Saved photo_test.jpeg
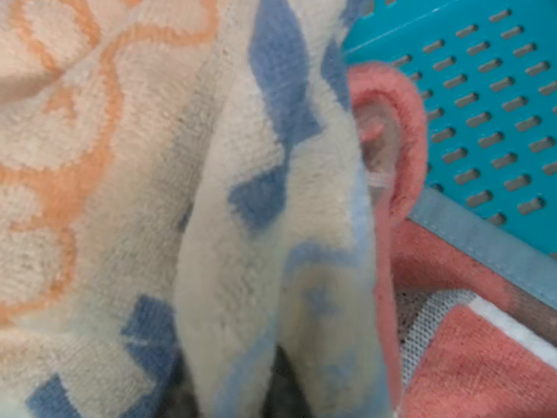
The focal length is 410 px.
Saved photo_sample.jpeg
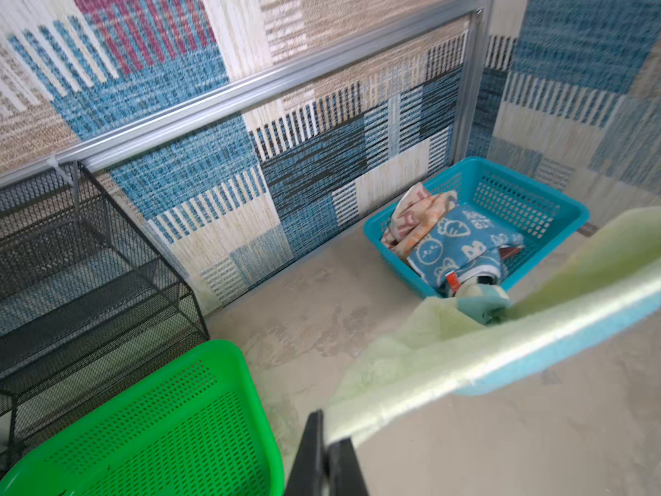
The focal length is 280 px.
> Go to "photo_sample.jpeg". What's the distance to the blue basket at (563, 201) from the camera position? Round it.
54 cm
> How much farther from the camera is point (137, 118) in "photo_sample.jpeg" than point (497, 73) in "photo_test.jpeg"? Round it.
20 cm
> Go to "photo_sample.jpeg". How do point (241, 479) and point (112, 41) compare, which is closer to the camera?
point (112, 41)
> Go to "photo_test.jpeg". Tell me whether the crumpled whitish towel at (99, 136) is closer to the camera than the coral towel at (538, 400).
yes
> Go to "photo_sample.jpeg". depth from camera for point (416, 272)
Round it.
54 cm
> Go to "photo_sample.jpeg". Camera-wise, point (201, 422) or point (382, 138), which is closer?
point (201, 422)
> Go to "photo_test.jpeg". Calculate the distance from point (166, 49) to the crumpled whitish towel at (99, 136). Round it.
2 cm
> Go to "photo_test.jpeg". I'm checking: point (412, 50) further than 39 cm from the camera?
no
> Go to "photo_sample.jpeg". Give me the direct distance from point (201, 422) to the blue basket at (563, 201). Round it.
76 cm
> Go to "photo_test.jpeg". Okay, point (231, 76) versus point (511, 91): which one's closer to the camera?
point (231, 76)
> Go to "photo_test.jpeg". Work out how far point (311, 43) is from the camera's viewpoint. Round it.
8 cm
